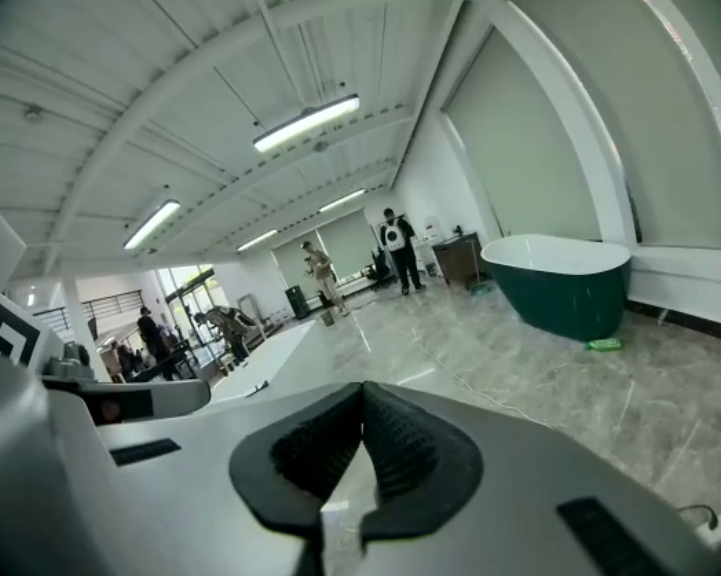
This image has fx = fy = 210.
Estimate the camera's range to the spot at pixel (x=202, y=231). Give it in metres. Reply in plain English.

Roughly 3.6 m.

Estimate the camera's range to the spot at pixel (x=471, y=182). Give it in metres. Reply in plain English.

Roughly 2.5 m.

Estimate the camera's range to the spot at pixel (x=445, y=358). Give it in metres. Reply in plain English.

Roughly 1.7 m.

Estimate the camera's range to the spot at pixel (x=432, y=206). Give it in metres. Reply in plain English.

Roughly 4.0 m.

Estimate the camera's range to the spot at pixel (x=534, y=129). Give it in metres. Reply in plain English.

Roughly 1.3 m.

